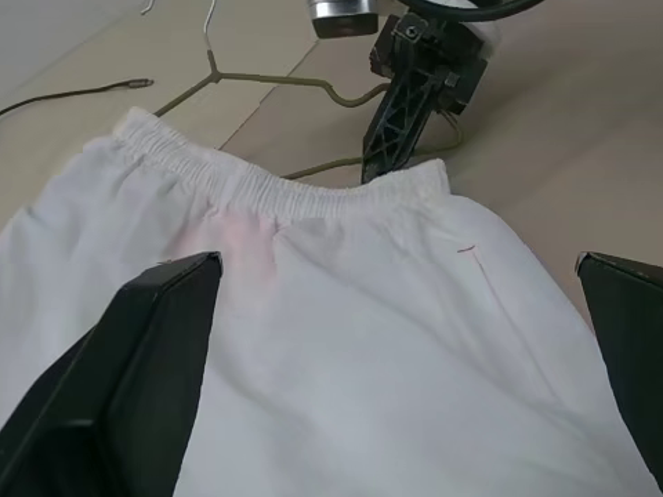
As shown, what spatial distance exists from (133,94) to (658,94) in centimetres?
47.9

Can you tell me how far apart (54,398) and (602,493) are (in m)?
0.193

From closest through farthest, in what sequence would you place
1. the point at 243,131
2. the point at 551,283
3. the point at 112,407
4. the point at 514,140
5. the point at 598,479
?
1. the point at 112,407
2. the point at 598,479
3. the point at 551,283
4. the point at 514,140
5. the point at 243,131

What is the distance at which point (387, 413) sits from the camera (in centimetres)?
22.8

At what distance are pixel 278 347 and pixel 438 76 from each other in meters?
0.186

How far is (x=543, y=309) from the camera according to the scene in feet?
0.799

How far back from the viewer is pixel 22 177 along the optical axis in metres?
0.494

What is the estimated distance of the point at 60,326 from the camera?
30.5 centimetres

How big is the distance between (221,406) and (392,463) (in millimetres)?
86

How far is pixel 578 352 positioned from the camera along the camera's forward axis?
0.739 feet

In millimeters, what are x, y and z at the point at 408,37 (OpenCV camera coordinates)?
(45, -125, 317)

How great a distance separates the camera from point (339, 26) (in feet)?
1.076

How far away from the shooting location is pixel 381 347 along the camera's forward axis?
0.252 meters

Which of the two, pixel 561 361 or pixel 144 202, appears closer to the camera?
pixel 561 361

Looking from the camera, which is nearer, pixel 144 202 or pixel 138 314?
pixel 138 314

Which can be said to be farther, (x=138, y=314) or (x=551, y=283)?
(x=551, y=283)

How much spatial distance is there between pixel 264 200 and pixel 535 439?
0.711 ft

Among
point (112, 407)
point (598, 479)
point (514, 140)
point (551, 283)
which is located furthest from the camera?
point (514, 140)

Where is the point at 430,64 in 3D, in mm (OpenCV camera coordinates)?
(59, -111, 324)

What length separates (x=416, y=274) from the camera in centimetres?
27.8

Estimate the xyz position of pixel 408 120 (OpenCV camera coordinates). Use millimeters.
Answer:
(47, -80, 336)

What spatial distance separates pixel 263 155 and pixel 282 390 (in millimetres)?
216

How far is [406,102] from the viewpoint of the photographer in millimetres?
333
